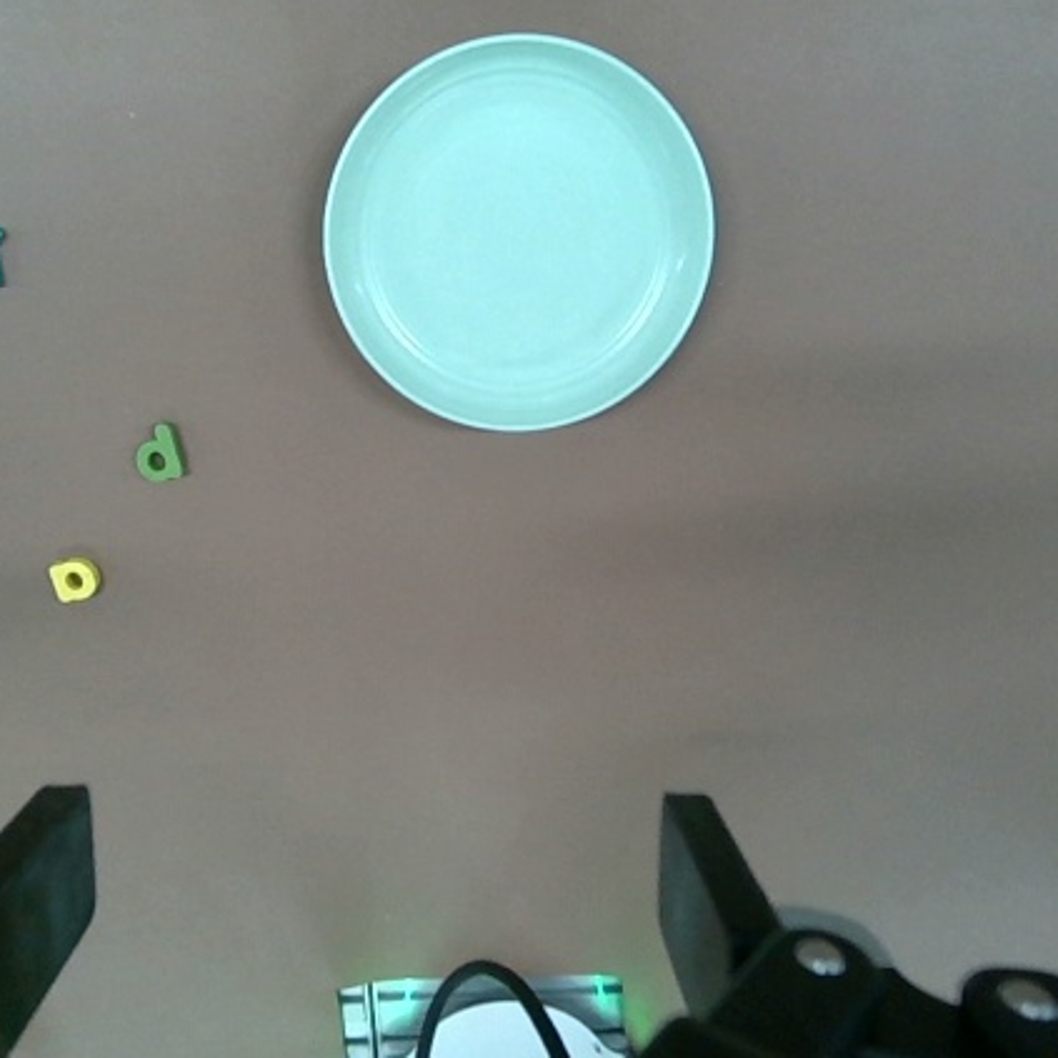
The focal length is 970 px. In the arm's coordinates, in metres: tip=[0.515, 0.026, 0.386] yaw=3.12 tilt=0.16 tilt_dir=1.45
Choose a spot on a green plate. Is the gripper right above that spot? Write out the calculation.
Green plate: pixel (516, 231)
Spot straight below the gripper: (433, 383)
Error right in the image ≈ 0.044 m
Error up in the image ≈ 0.079 m
Image right, in the arm's axes = (cos(yaw), sin(yaw)) = (cos(3.12), sin(3.12)) = (-1.000, 0.022)
Image up, in the arm's axes = (-sin(yaw), cos(yaw)) = (-0.022, -1.000)
Move = error right × image right + error up × image up = 0.044 × (-1.000, 0.022) + 0.079 × (-0.022, -1.000) = (-0.046, -0.078) m
Goal = tip + move = (0.515, 0.026) + (-0.046, -0.078) = (0.469, -0.052) m
Distance to move = √((-0.046)² + (-0.078)²) = 0.091 m
Lined up (within 0.02 m)? 0.091 ≥ 0.02, so no
